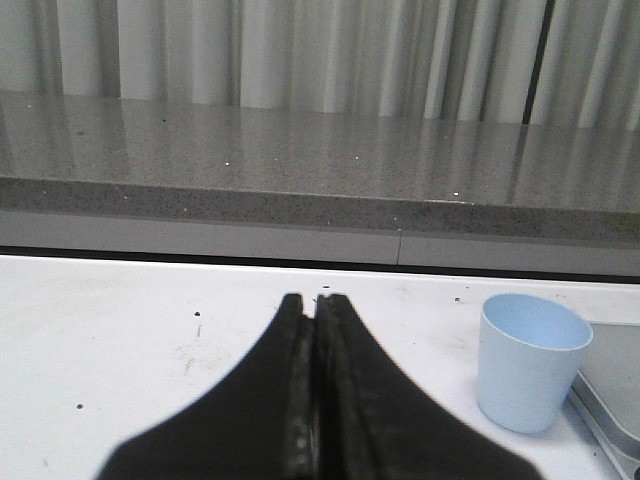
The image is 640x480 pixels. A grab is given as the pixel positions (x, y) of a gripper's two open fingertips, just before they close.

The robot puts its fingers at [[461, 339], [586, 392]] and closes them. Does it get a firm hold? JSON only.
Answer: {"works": true}

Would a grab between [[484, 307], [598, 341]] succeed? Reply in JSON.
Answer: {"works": false, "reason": "slips"}

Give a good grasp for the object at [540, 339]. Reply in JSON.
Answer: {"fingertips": [[466, 332], [593, 372]]}

